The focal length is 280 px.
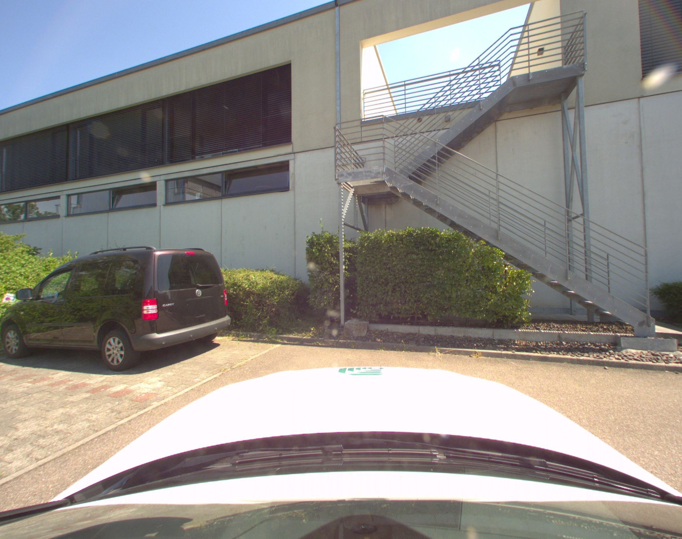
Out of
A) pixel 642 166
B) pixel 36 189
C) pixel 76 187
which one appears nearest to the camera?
pixel 642 166

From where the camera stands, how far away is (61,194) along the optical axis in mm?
13094

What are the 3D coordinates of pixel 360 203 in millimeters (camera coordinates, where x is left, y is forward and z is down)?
(-569, 7917, -1862)

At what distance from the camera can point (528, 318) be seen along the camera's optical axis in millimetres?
5291

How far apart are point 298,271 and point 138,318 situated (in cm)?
482

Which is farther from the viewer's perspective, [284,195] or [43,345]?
[284,195]

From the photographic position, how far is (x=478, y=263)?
489 cm

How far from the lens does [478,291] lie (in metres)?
4.95

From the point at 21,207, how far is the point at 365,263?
2049 centimetres

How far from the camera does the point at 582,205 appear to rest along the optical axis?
20.1 feet

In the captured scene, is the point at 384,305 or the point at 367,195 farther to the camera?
the point at 367,195

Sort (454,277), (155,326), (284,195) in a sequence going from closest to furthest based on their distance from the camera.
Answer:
(155,326) → (454,277) → (284,195)

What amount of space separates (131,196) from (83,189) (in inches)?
85.4

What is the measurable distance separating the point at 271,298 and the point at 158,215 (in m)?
7.54

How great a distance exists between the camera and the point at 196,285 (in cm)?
487

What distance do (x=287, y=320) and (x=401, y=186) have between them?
3696mm

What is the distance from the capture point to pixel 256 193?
9327 mm

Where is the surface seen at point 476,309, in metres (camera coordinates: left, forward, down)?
(-2.50, 5.04, 0.73)

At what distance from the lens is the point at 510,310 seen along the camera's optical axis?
4757mm

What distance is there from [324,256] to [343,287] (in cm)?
75

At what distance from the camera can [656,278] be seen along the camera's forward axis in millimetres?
5703

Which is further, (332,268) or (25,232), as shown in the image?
(25,232)

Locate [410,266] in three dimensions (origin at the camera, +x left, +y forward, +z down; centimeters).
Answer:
(-135, 531, -6)
